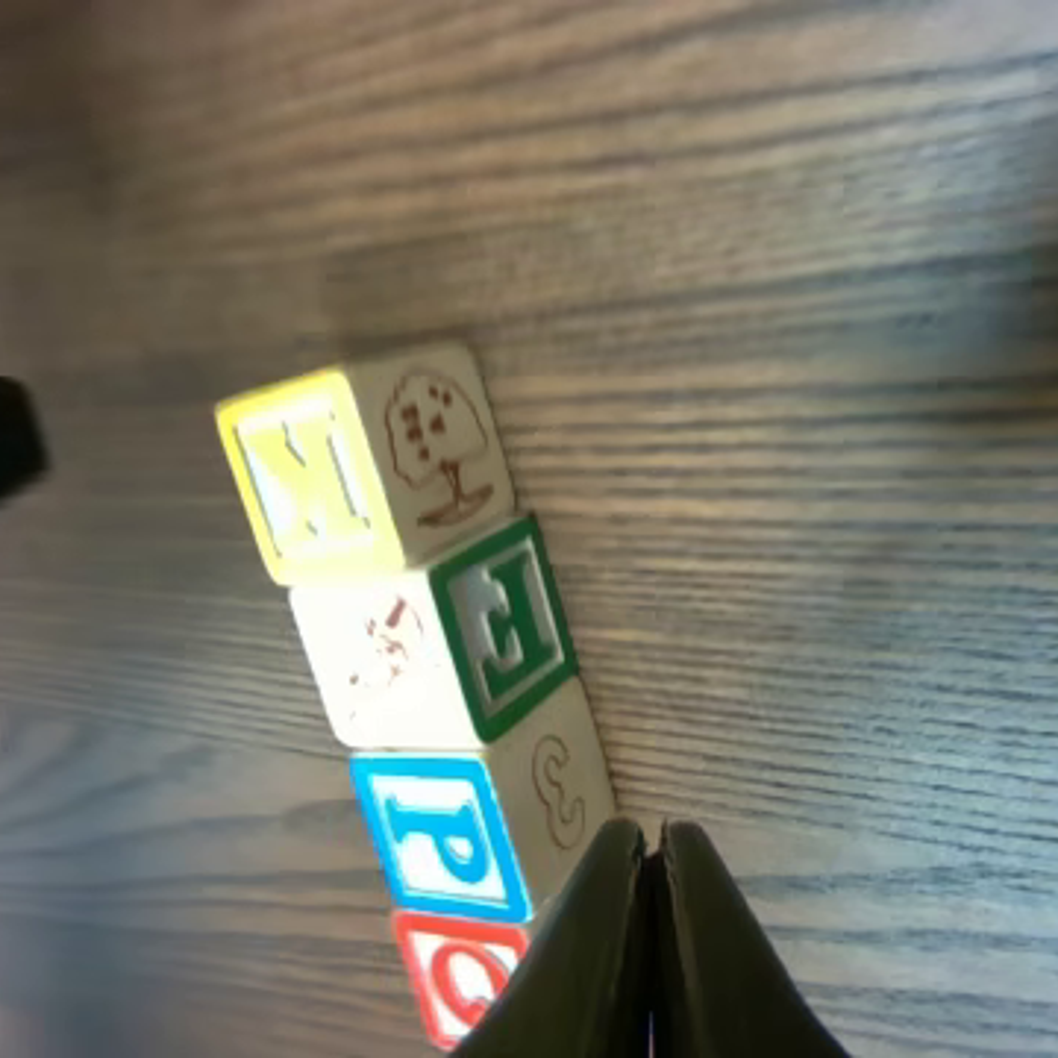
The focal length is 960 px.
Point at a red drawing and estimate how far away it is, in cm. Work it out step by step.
Pixel: (436, 430)
Edge pixels: (422, 370), (456, 522)
Apparent size = sqrt((456 - 422)**2 + (522 - 370)**2) = 156 px
Physical size ~ 2.4 cm
Distance from the camera = focal length * physical size / apparent size = 960 * 2.4 / 156 = 14.8 cm
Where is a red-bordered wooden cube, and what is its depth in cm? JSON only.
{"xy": [462, 953], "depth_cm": 16.2}
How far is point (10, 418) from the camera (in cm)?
14.2
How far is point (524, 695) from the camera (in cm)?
15.5
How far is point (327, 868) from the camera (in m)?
0.22
